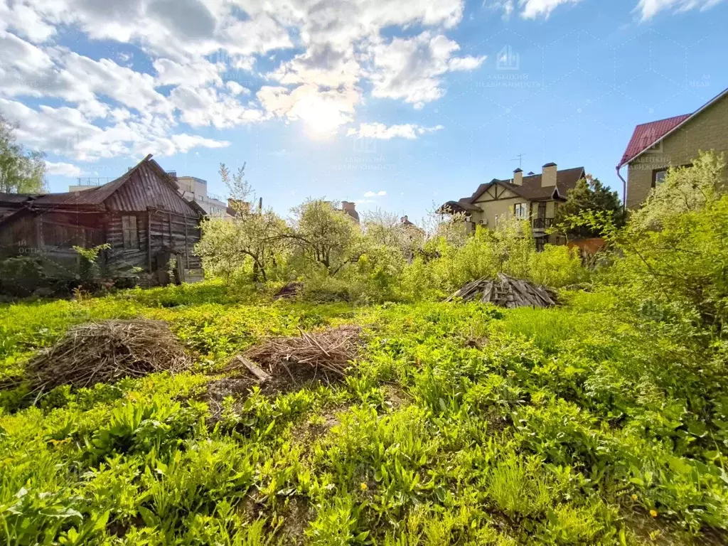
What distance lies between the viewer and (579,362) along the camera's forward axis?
3424 mm

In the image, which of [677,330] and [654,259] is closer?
[677,330]

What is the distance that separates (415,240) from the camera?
54.2 feet

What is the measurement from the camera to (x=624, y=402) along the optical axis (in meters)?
2.74

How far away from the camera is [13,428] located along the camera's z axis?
2479mm

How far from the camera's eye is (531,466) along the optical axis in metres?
2.09

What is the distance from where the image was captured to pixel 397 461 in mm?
2197

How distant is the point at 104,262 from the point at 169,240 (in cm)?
367

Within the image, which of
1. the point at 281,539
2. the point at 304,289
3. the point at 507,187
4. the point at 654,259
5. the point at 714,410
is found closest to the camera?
the point at 281,539

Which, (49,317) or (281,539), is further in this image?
(49,317)

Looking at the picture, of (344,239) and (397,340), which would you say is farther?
(344,239)

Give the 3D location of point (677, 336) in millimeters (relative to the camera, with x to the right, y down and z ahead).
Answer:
(2660, 539, 2535)

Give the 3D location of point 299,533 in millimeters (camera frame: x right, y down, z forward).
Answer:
(-387, 1567, 1799)

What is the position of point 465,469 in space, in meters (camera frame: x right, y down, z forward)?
(0.73, 1.42, 2.16)

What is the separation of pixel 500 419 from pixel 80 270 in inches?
536

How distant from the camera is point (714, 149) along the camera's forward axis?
462 inches

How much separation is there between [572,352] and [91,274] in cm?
1411

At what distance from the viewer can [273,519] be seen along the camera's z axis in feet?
6.01

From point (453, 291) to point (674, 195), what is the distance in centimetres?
824

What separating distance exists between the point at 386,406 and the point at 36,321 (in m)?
7.02

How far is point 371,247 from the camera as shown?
11203mm

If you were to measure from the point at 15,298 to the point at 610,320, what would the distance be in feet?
45.6

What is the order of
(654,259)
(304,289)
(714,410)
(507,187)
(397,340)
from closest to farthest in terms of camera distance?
(714,410)
(654,259)
(397,340)
(304,289)
(507,187)
